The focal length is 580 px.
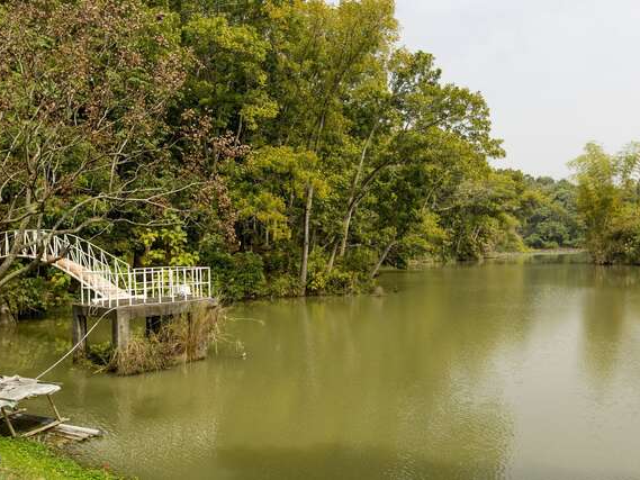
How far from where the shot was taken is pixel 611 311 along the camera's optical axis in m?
21.5

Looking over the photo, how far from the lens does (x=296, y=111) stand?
25.4 m

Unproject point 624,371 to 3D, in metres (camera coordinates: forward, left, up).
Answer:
(12.84, -6.64, -2.87)

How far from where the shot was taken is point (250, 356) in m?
13.8

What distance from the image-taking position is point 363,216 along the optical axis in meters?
29.9

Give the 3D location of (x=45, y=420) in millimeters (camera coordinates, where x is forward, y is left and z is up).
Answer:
(8614, 4103, -2707)

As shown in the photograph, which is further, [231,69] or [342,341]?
[231,69]

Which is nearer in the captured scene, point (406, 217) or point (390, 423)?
point (390, 423)

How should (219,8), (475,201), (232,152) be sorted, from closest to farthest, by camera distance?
(232,152)
(219,8)
(475,201)

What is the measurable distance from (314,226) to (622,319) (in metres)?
13.5

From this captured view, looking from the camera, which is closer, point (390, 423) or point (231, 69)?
point (390, 423)

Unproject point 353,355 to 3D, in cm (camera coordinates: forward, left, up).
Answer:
(1424, -82, -283)

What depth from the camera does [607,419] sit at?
973cm

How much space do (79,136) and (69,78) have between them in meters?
0.93

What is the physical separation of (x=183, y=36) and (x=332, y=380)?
16.3 m

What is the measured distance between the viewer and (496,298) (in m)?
25.7

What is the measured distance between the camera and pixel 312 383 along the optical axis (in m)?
11.7

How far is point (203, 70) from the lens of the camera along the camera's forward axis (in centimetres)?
2329

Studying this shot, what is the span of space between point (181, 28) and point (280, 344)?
516 inches

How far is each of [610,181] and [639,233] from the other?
474 cm

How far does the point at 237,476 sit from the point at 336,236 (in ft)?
69.2

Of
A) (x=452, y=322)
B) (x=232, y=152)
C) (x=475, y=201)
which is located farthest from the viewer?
(x=475, y=201)

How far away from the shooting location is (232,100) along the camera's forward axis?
22.5 metres
